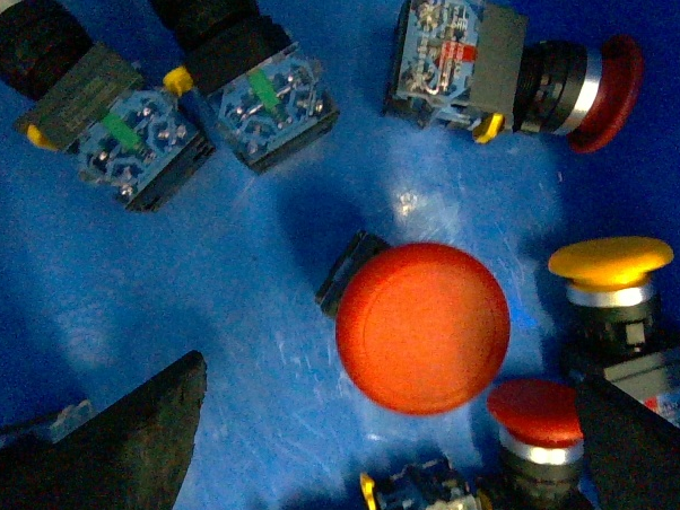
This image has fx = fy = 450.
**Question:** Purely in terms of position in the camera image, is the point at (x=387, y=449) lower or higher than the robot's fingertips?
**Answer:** In the camera image, the point at (x=387, y=449) appears lower than the robot's fingertips.

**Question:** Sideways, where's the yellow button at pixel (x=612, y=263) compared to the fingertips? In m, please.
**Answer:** Looks like 0.077 m right.

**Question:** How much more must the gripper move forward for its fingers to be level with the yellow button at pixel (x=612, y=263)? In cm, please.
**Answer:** 5.1 cm in the pointing direction.

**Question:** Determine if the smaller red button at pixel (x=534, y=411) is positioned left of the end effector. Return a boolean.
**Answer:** false

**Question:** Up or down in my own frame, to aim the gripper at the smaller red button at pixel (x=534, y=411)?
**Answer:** To aim directly at the smaller red button at pixel (x=534, y=411), the end effector must shift, in its own frame, down.

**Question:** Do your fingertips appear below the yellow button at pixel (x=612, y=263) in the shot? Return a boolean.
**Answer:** True.

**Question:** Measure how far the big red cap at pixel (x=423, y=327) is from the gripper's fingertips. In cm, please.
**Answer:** The big red cap at pixel (x=423, y=327) is 1.5 cm away.

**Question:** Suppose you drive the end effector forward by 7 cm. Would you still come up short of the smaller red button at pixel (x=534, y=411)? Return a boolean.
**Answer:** false

